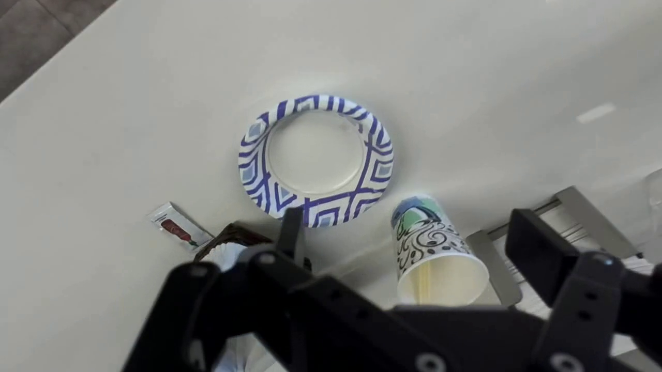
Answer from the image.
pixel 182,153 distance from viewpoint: 0.388 metres.
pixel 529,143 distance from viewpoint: 0.411 metres.
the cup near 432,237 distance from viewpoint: 0.367 metres.
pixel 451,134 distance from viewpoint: 0.398 metres.
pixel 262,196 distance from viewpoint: 0.387 metres.
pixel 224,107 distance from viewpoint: 0.362 metres.
